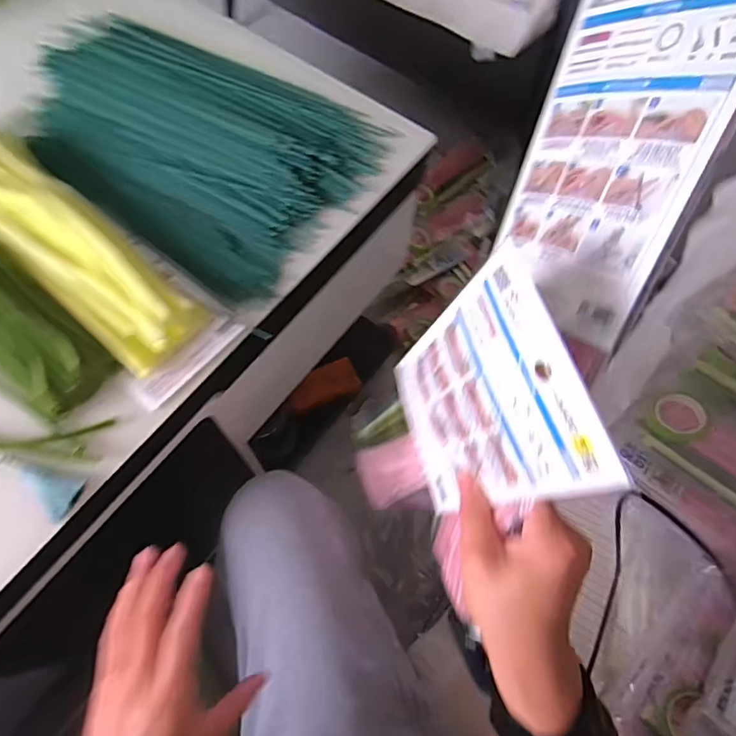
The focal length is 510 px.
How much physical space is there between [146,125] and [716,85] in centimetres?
53.8

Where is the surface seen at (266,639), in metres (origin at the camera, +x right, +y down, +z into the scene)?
(-0.094, 0.253, 0.444)

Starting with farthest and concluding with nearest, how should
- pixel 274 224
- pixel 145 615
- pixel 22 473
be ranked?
pixel 274 224
pixel 22 473
pixel 145 615

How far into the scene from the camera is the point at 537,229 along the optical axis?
0.29m

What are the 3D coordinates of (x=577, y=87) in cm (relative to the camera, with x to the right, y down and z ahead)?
(10.9, -14.4, 28.7)

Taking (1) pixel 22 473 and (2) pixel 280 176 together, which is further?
(2) pixel 280 176

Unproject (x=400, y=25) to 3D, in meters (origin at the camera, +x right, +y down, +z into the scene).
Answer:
(0.067, -0.725, 1.188)

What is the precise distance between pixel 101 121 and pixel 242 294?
27.4 cm

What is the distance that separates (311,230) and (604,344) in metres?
0.35

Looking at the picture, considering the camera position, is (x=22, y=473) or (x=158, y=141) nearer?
(x=22, y=473)

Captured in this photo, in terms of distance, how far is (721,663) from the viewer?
424mm

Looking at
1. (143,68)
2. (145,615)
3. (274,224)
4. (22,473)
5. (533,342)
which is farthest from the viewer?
(143,68)

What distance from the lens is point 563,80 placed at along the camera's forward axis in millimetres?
295

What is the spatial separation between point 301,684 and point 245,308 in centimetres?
34.5

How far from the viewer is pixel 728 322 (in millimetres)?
597

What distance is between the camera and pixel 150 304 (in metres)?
0.43

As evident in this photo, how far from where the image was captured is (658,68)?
0.819ft

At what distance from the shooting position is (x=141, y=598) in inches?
12.50

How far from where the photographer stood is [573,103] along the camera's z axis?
288 millimetres

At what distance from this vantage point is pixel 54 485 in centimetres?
39.8

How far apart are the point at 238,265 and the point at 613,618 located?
533mm

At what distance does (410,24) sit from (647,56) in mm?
1066

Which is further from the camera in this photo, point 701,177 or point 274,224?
point 274,224
